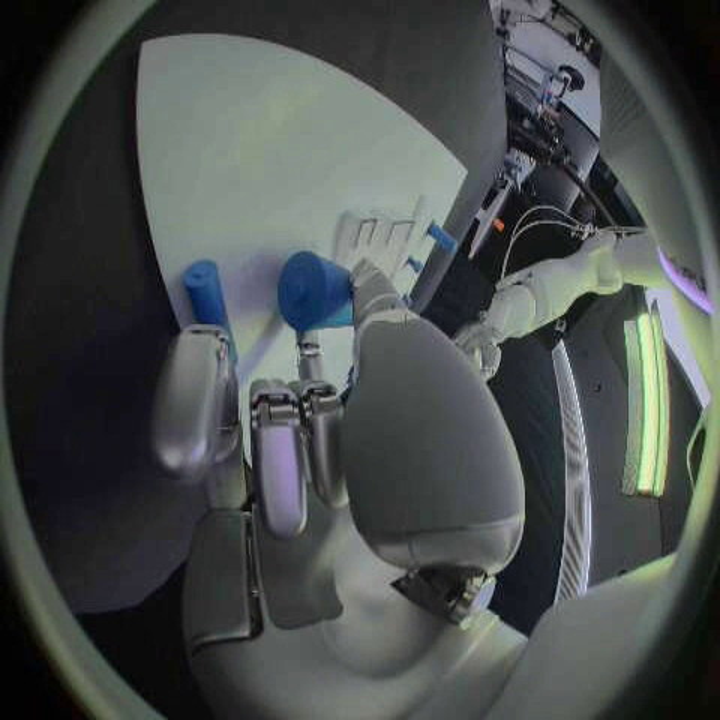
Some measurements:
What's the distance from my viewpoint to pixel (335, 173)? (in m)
About 0.095 m.

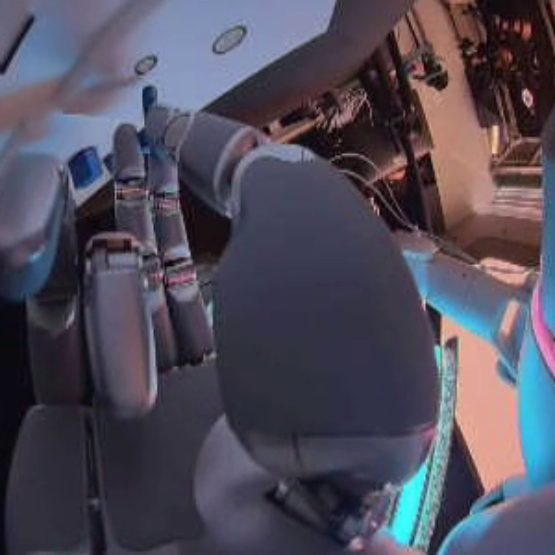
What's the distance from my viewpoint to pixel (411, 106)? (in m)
About 0.523 m.

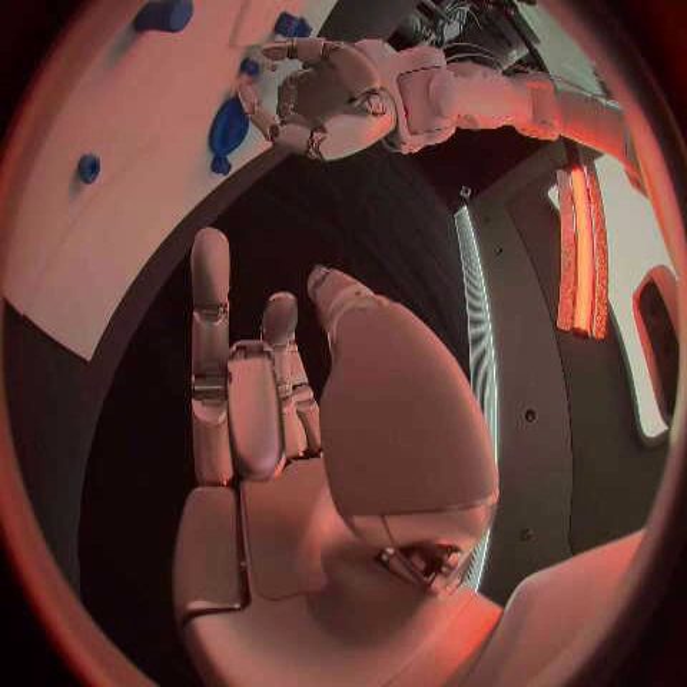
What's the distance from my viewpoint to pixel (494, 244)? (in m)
About 1.787 m.

